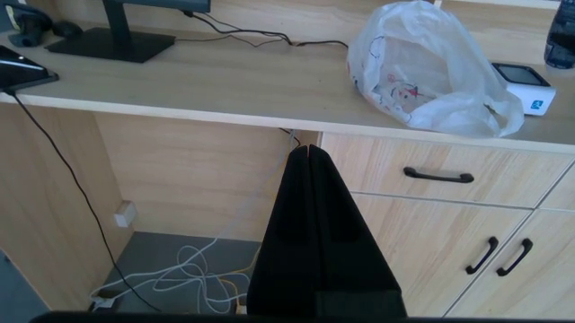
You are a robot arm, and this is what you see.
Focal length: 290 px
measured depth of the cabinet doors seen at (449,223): 635 mm
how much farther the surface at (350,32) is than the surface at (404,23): 261 mm
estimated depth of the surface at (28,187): 775 mm
